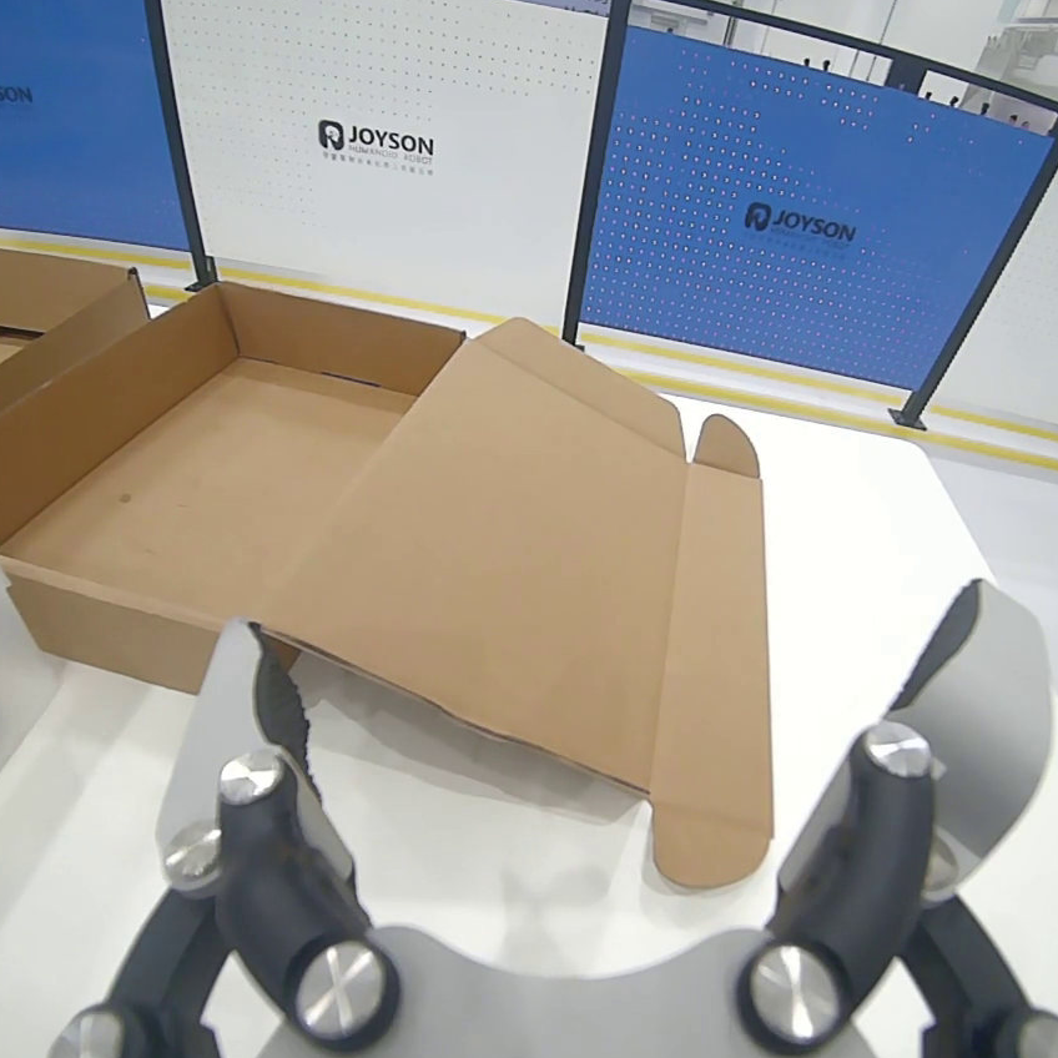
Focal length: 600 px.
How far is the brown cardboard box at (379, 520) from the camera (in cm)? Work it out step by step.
Physical size: about 48.4 cm
Opposite edges: (36, 393), (766, 663)
Apparent size = sqrt((766 - 36)^2 + (663 - 393)^2) = 778 px
Depth = focal length * physical size / apparent size = 600 * 48.4 / 778 = 37.3 cm
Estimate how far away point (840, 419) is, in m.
2.341
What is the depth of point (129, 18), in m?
1.742
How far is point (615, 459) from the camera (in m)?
0.453
